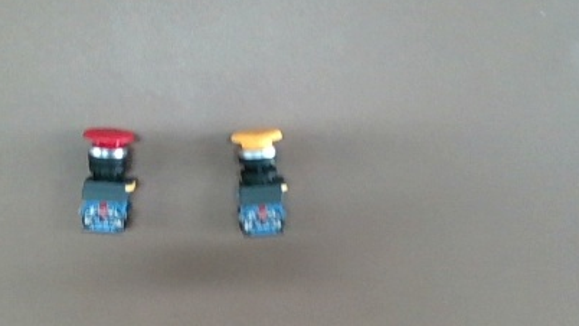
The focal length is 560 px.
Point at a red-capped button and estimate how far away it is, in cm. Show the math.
Position in the image: (101, 137)
Endpoints: (88, 138), (134, 138)
Apparent span = 134 - 88 = 46 px
True span ≈ 3.4 cm
Distance from the camera = focal length * true span / apparent span = 560 * 3.4 / 46 = 41.4 cm
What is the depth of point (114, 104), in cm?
43.9
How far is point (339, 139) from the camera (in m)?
0.449
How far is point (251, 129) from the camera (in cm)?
44.5
